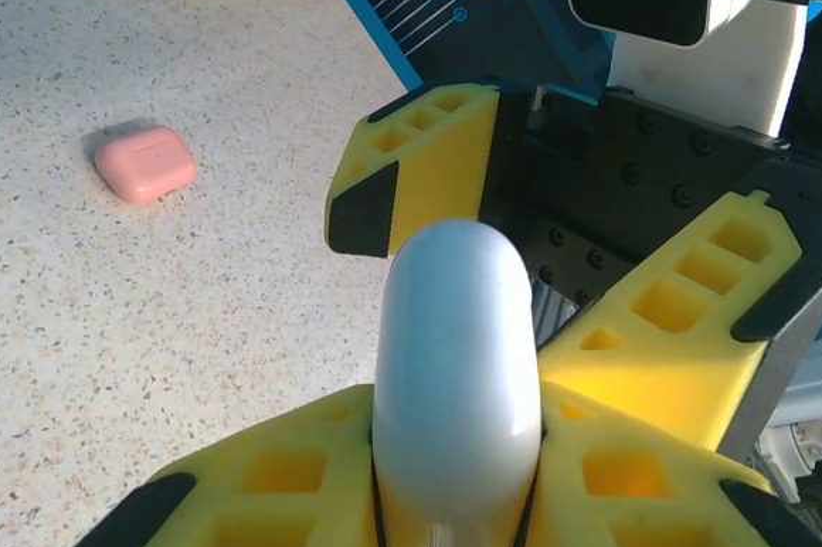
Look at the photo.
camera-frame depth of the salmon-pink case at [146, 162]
around 346 millimeters
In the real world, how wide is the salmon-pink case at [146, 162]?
around 55 millimeters
